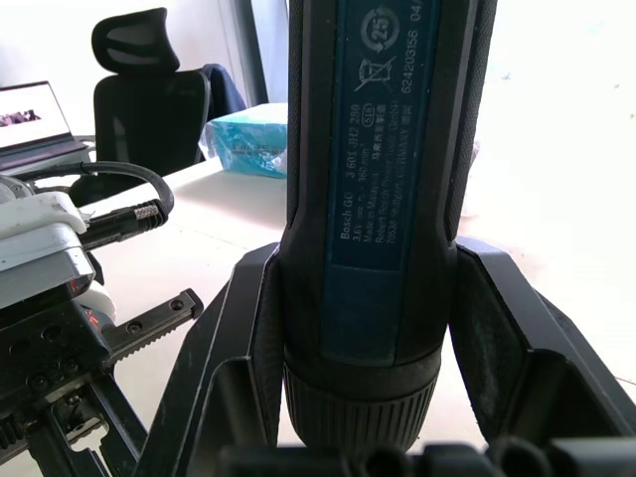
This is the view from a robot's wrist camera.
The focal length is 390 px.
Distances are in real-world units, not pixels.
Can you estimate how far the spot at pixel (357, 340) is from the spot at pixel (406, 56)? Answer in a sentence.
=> The real-world distance between the spot at pixel (406, 56) and the spot at pixel (357, 340) is approximately 0.052 meters.
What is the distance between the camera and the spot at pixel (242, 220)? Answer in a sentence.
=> Seen from the camera, the spot at pixel (242, 220) lies at a depth of 0.497 meters.
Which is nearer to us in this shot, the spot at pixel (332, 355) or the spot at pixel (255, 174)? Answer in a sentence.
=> Weighing the spot at pixel (332, 355) against the spot at pixel (255, 174) for camera distance, the nearer is the spot at pixel (332, 355).
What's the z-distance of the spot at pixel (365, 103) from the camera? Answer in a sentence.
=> The camera is separated from the spot at pixel (365, 103) by 0.063 meters.
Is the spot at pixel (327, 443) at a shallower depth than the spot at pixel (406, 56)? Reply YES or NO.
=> NO.
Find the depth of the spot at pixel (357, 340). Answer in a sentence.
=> The z-distance from the camera to the spot at pixel (357, 340) is 0.076 meters.
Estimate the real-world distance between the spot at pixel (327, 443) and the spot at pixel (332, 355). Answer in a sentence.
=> Going straight from the spot at pixel (327, 443) to the spot at pixel (332, 355) covers 0.024 meters.
